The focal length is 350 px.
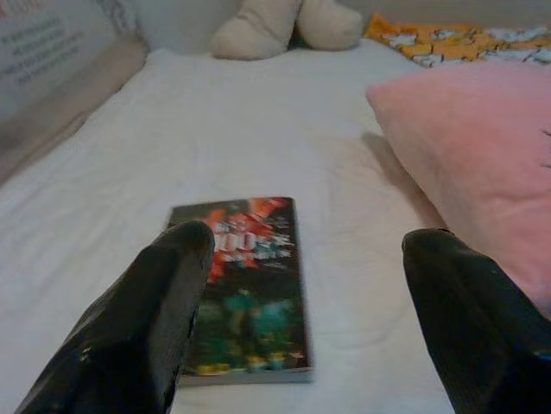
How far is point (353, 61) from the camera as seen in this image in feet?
3.144

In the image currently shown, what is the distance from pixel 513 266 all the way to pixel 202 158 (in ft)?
1.454

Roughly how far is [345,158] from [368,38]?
87.4cm

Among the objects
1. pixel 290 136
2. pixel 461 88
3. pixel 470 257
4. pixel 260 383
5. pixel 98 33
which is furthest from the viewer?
pixel 98 33

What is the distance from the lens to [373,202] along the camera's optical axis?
0.436m

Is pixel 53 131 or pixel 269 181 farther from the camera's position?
pixel 53 131

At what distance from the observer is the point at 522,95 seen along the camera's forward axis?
1.112 ft

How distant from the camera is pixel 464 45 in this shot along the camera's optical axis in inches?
39.84

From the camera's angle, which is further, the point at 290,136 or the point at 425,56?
the point at 425,56

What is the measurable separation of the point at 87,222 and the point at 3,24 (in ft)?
1.401

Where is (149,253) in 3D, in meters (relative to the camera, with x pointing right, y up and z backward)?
(-0.028, -0.010, -0.078)

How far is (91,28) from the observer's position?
2.889 ft

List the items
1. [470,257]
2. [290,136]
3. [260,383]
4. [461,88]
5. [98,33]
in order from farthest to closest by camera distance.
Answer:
[98,33] > [290,136] > [461,88] > [260,383] > [470,257]

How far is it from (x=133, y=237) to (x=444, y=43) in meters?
1.053

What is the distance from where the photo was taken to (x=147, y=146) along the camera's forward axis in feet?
2.006

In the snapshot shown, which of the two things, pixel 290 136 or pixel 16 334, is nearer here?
pixel 16 334

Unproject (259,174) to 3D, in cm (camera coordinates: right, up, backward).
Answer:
(-2.3, 4.6, -50.6)

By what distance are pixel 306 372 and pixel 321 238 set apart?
0.153 metres

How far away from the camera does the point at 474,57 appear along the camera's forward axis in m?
0.900

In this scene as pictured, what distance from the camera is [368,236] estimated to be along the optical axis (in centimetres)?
38.6

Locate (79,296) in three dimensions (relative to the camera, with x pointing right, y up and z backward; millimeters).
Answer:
(-186, -85, -333)

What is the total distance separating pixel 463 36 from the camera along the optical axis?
3.575ft

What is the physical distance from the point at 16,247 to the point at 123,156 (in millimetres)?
233
